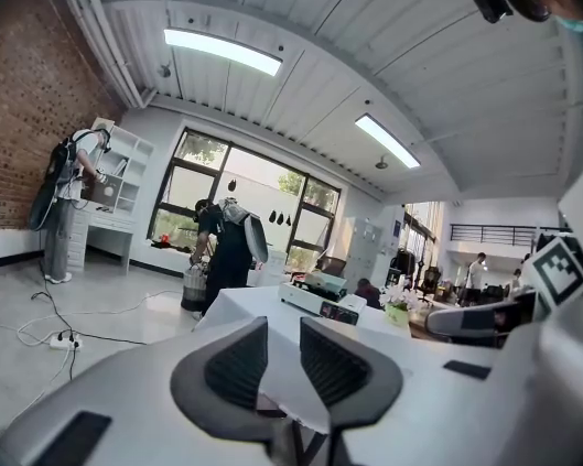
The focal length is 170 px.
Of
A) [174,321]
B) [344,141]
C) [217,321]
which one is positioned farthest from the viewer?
[344,141]

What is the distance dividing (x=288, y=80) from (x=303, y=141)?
1.334 m

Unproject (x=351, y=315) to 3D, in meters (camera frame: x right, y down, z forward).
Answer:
(0.209, 0.287, 0.528)

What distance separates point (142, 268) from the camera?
219.2cm

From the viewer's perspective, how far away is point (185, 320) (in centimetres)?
141.1

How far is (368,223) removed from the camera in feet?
11.078

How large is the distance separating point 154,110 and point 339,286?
378.9cm

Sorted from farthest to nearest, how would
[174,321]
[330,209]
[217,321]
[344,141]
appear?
[330,209] → [344,141] → [174,321] → [217,321]

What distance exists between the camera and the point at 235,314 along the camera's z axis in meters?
0.510

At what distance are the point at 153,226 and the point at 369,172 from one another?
4.449m

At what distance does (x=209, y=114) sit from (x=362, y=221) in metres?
3.526

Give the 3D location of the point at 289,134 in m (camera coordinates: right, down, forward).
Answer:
(-0.032, -1.838, 2.860)

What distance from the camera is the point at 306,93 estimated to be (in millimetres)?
1810

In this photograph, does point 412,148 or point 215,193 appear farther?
point 215,193

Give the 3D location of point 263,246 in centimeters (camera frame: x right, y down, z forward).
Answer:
(-25.4, 12.2, 151.3)

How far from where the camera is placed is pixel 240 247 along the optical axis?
1.416 metres

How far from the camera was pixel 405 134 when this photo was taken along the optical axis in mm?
1984

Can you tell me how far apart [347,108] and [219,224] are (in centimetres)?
219.1

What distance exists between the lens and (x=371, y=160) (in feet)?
9.626

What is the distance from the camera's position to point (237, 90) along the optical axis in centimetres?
192.7

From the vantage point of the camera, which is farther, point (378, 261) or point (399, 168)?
point (378, 261)

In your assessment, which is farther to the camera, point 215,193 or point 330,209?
point 330,209

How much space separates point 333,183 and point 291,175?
102.9 cm
